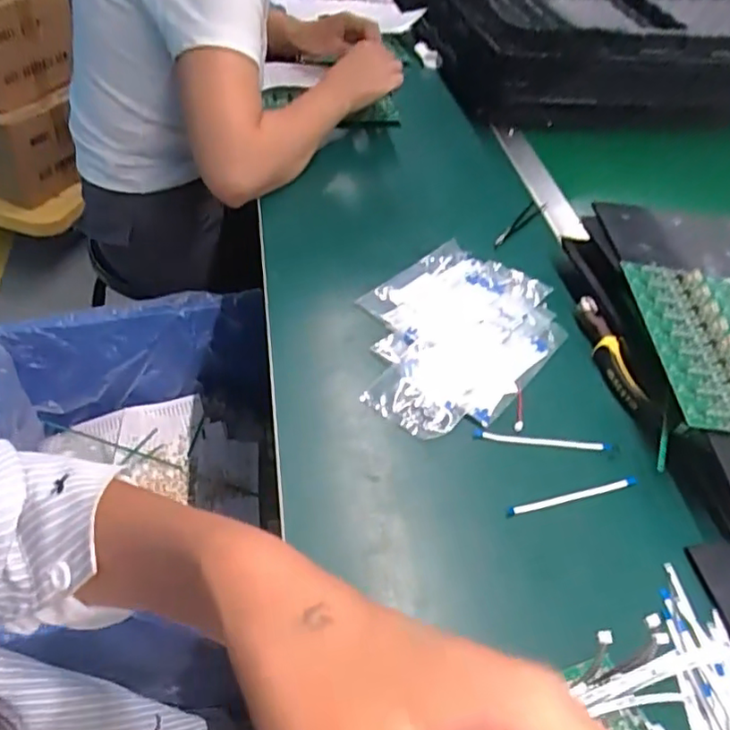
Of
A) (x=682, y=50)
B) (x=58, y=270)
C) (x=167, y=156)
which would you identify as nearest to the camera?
(x=167, y=156)

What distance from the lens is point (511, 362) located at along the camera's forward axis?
56.1cm

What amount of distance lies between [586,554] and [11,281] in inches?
58.88

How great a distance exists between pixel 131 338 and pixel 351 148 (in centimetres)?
37.6

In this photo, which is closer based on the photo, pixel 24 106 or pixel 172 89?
pixel 172 89

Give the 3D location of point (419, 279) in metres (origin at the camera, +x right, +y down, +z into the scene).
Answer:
(0.054, -0.086, 0.636)

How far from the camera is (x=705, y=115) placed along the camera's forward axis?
0.99 metres

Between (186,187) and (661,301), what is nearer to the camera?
(661,301)

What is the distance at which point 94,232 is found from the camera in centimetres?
87.0

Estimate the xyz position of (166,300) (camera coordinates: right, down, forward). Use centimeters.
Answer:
(-25.4, -8.1, 76.0)

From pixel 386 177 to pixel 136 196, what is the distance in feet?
1.10

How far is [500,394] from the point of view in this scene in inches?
21.03

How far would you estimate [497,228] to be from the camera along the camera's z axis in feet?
2.63

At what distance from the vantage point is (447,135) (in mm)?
856

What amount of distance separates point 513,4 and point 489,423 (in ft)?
2.54

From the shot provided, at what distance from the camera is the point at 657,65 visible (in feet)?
2.90

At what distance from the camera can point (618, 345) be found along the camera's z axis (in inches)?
22.90

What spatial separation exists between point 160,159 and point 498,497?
61.9 cm

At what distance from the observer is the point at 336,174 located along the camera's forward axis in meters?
0.78

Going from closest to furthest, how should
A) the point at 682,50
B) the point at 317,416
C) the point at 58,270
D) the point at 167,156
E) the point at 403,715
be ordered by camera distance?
the point at 403,715, the point at 317,416, the point at 167,156, the point at 682,50, the point at 58,270

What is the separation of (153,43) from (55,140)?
2.467 ft

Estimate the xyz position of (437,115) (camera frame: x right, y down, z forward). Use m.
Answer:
(0.096, -0.338, 0.870)

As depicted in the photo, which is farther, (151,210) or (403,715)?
(151,210)
